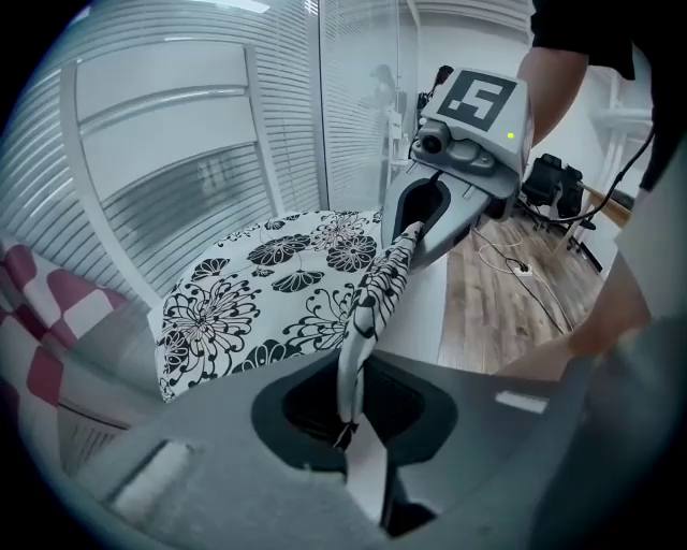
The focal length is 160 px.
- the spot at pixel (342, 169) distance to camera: 69.5 cm
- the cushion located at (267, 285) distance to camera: 20.2 cm
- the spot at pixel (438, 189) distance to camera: 12.6 cm
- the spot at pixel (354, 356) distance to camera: 8.9 cm
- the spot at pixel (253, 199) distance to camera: 40.9 cm
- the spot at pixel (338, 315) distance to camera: 17.2 cm
